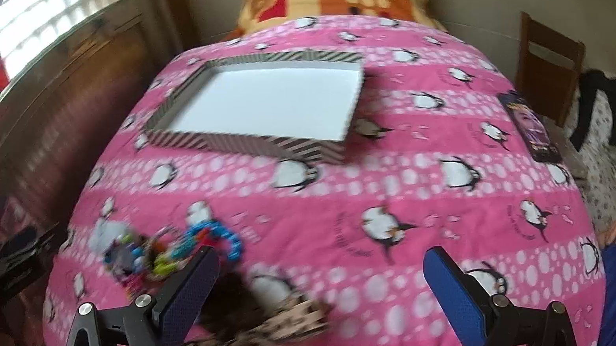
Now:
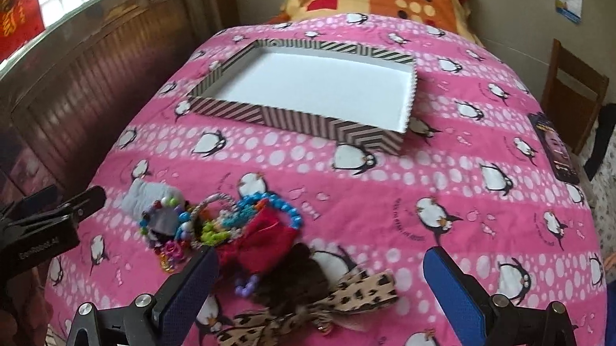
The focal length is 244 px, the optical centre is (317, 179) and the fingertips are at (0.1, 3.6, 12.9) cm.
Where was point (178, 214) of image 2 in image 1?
[130, 251]
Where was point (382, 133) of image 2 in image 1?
[319, 144]
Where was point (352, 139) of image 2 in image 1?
[292, 154]
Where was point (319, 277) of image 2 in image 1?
[253, 305]
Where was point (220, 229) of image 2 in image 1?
[170, 261]
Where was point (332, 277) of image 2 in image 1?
[270, 302]
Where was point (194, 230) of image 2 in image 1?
[150, 263]
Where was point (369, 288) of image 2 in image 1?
[296, 317]
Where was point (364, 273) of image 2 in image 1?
[302, 298]
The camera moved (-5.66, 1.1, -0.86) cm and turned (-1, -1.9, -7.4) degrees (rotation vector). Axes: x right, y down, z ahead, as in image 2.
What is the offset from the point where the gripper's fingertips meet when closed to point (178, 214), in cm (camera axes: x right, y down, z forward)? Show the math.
Match in image 1: (130, 251)
Lens distortion: too large to triangulate
Depth ≈ 20.3 cm
Right of the camera ≈ -13.3 cm
Down from the camera ≈ 3.4 cm
From the fingertips = (right, down, depth) - fingertips = (-13.3, 3.4, 20.3) - (0.1, 3.6, 12.9) = (-13.4, -0.2, 7.4) cm
Between the fingers? no
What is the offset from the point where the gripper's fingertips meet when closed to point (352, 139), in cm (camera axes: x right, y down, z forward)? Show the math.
Match in image 1: (292, 154)
Lens distortion: small
Without the rotation = (292, 154) rotated by (1, 1.9, 7.4) degrees = (304, 147)
Parallax in x = 304 - 352 = -48 px
Pixels from centre = 304 - 317 = -13 px
Depth = (focal length · move right - pixels from centre · move ahead) / parallax = (244 · (-5.66) - (-13) · (-0.86)) / (-48) = (-1381.04 - 11.18) / (-48) = -1392.22 / (-48) = 29.0 cm
Right of the camera = (x - centre x) · depth / focal length = (352 - 317) · 29.0 / 244 = 4.2 cm
Down from the camera = (y - centre y) · depth / focal length = (139 - 179) · 29.0 / 244 = -4.8 cm
From the fingertips = (right, down, depth) - fingertips = (4.2, -4.8, 29.0) - (0.1, 3.6, 12.9) = (4.1, -8.4, 16.1) cm
Between the fingers? no
